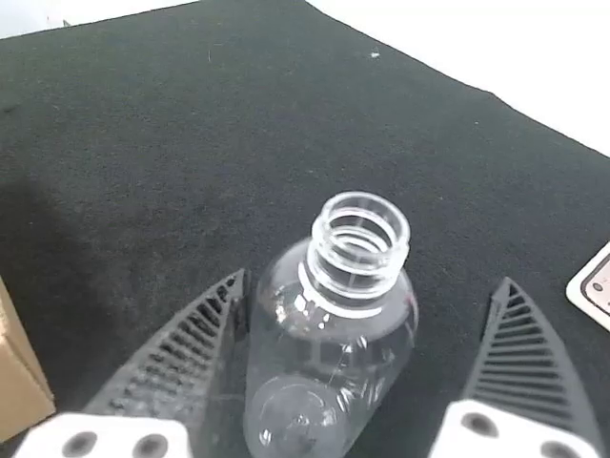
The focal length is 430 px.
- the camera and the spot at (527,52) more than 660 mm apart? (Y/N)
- N
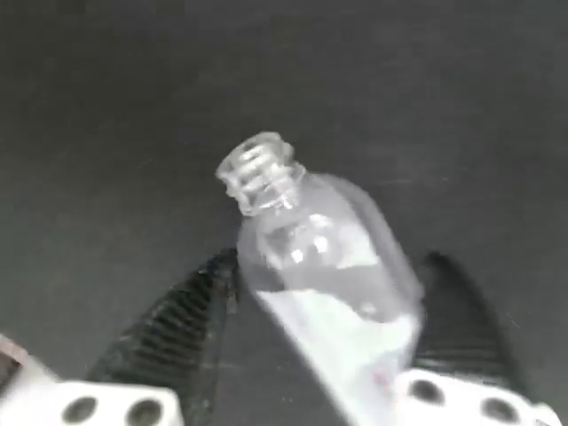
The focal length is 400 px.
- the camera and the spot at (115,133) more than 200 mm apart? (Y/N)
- N
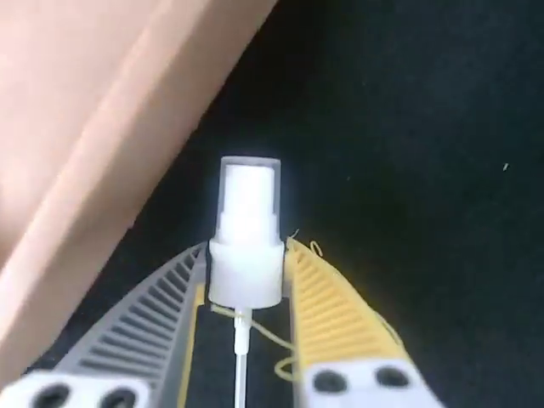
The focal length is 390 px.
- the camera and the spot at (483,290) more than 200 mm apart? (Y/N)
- N
